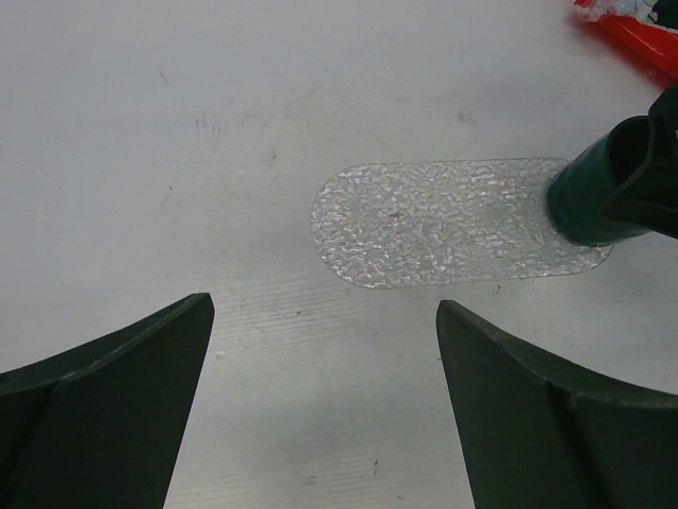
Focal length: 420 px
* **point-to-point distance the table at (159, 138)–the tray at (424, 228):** 25.4 cm
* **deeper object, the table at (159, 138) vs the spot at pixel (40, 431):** The table at (159, 138)
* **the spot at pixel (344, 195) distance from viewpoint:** 37.9 cm
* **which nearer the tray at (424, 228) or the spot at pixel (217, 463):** The spot at pixel (217, 463)
